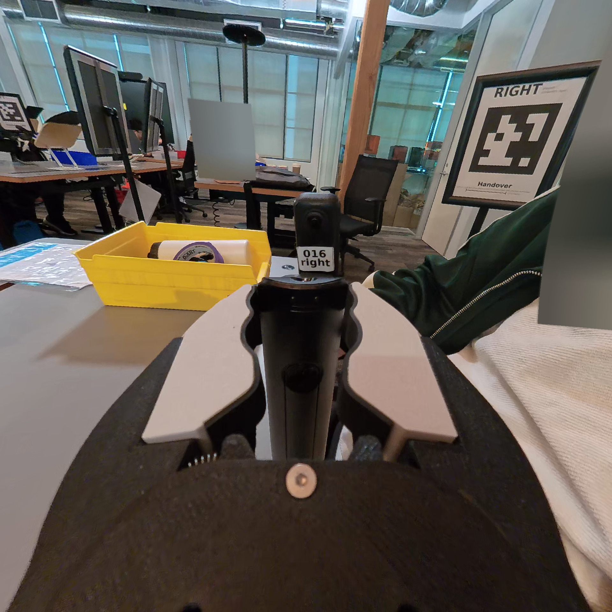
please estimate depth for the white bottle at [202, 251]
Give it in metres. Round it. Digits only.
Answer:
0.52
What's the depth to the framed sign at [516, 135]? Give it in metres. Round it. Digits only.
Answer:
0.67
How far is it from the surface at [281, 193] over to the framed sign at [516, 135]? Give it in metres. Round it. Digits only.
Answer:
1.27
